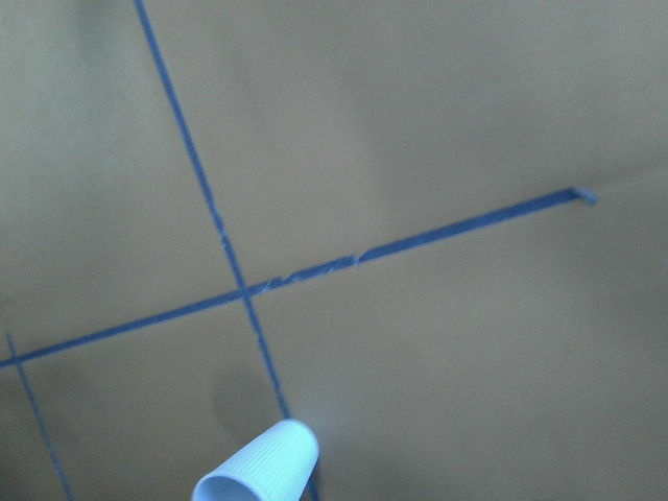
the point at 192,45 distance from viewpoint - 17.5 inches
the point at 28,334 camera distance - 24.6 inches
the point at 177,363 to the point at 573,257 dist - 16.1 inches
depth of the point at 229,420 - 20.4 inches
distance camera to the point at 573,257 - 14.0 inches
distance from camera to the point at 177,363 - 20.9 inches
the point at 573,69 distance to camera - 13.1 inches
